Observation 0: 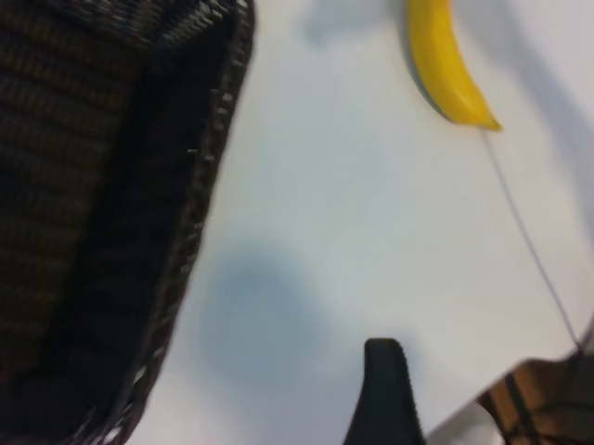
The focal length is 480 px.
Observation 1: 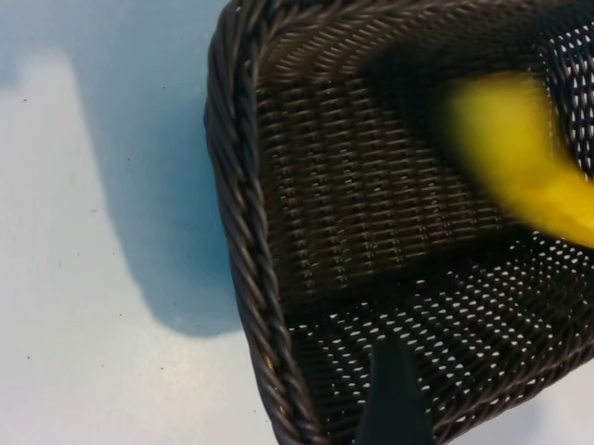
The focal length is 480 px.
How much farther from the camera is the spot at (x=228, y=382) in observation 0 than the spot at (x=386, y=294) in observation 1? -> 3.8 inches
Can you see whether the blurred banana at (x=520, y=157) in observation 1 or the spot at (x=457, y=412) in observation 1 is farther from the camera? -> the blurred banana at (x=520, y=157) in observation 1
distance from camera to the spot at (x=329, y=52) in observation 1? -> 7.6 inches
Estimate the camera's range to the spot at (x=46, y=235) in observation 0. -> 10.3 inches
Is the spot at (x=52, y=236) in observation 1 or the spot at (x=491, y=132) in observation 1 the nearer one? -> the spot at (x=52, y=236) in observation 1
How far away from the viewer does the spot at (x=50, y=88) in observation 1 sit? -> 7.1 inches
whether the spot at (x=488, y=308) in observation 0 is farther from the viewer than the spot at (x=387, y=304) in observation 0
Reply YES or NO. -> YES
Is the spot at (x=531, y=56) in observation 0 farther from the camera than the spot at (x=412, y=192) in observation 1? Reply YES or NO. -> YES
